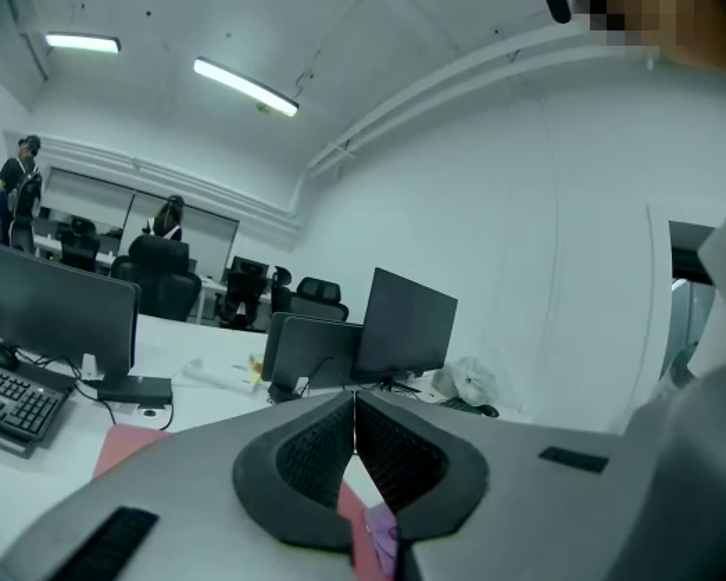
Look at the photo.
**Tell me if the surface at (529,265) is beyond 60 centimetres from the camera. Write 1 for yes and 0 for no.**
1

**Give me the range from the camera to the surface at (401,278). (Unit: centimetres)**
72.1 centimetres

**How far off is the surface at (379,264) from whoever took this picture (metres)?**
1.887 metres

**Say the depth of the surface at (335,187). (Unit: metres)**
2.914 metres

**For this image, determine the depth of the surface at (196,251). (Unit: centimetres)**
270.4 centimetres

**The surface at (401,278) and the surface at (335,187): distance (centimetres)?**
270.2 centimetres

